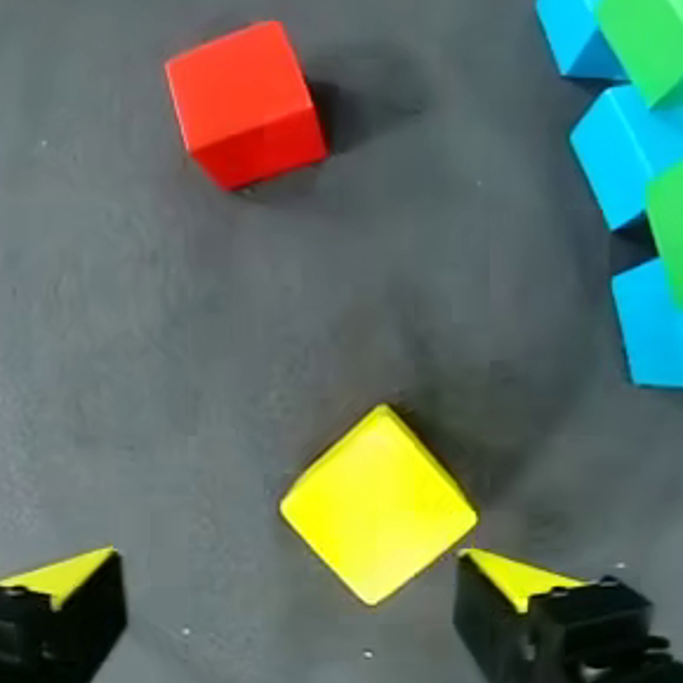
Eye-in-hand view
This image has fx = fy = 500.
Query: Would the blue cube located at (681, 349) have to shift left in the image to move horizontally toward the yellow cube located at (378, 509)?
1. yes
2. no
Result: 1.
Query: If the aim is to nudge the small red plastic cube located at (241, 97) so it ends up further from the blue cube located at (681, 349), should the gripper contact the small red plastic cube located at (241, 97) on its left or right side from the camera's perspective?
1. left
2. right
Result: 2.
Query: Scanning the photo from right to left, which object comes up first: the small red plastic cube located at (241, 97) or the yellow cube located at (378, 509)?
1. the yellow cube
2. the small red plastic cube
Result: 1.
